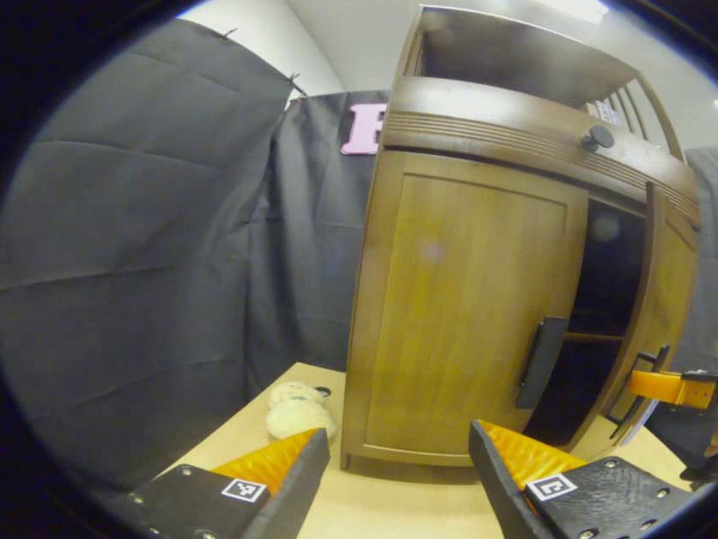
Camera-to-spot at (433, 167) range in mm? No need to be exact. Format: JSON
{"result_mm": 338}

What depth does the camera see the spot at (333, 286) at in mm? No need to be exact. Format: JSON
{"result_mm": 1123}

Can you estimate how far the spot at (319, 323) is from the spot at (477, 347) in mm? No need to be exact. Format: JSON
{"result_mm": 856}

Which object has the greater depth, the spot at (520, 327) or the spot at (319, 323)? Format: JSON
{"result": "spot at (319, 323)"}

How far back from the lens is the spot at (477, 347) in mm? No need to be exact. Format: JSON
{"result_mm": 347}

